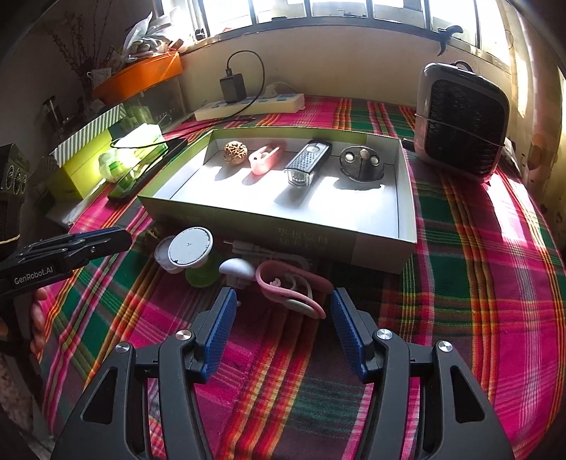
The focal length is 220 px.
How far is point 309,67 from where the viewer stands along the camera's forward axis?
40.1 cm

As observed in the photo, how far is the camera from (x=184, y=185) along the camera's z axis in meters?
0.243

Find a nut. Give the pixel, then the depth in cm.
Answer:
(233, 151), 23.5 cm

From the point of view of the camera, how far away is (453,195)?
0.178 meters

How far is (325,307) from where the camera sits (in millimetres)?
131

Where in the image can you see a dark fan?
(460, 124)

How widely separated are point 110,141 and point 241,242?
484mm

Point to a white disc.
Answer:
(190, 246)

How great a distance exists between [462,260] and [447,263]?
0.018 metres

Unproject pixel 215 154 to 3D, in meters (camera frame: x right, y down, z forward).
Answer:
(-0.093, -0.117, 0.284)

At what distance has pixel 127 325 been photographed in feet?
0.442

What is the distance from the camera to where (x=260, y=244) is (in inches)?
6.38

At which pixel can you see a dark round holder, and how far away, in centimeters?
[360, 164], 19.7 centimeters

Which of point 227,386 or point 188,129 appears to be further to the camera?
point 188,129

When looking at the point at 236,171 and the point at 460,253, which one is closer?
the point at 460,253

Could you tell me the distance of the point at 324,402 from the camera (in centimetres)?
9.2

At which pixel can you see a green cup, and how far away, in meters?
[199,274], 0.151 meters

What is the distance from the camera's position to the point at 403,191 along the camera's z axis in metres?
0.162

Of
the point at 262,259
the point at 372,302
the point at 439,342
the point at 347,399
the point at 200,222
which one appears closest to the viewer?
the point at 439,342

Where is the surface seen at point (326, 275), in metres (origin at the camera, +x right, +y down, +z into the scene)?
(0.031, 0.026, 0.145)

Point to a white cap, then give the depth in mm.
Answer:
[236,268], 132 mm

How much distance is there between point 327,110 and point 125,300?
0.440 meters

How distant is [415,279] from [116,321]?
0.240 m
